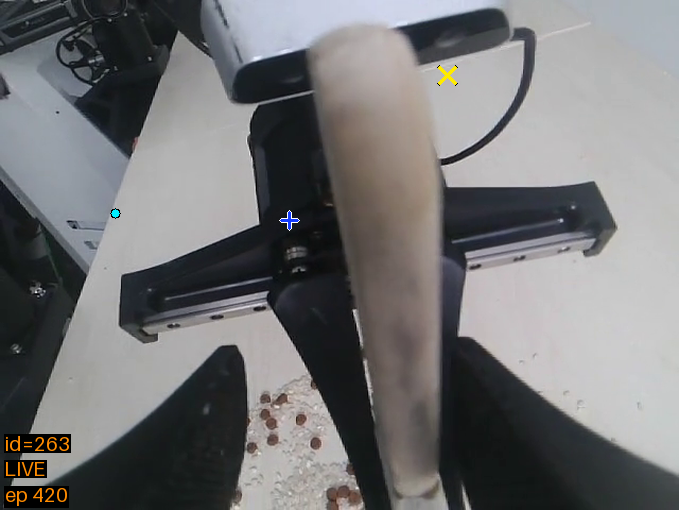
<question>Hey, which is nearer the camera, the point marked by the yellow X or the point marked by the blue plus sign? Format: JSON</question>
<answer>{"result": "point marked by the blue plus sign"}</answer>
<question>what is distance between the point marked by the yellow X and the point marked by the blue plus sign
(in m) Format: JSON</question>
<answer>{"result_m": 0.645}</answer>
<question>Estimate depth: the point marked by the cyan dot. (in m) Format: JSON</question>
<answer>{"result_m": 0.671}</answer>
